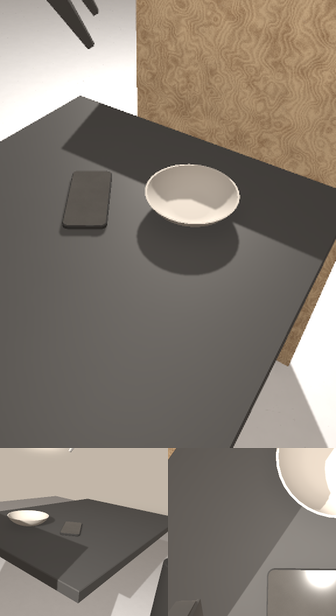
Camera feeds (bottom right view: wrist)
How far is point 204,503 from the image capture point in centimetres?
41.0

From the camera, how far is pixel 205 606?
39.7 centimetres

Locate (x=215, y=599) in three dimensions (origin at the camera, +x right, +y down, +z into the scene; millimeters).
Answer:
(-46, 85, 395)

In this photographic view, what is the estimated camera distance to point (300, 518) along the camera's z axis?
381 mm

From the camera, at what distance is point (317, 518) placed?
1.233ft

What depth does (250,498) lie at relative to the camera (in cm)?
39.8

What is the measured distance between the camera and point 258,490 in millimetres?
396

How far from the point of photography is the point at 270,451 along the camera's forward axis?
39.7 centimetres

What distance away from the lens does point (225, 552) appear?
1.306ft

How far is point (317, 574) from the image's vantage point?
36.2 cm
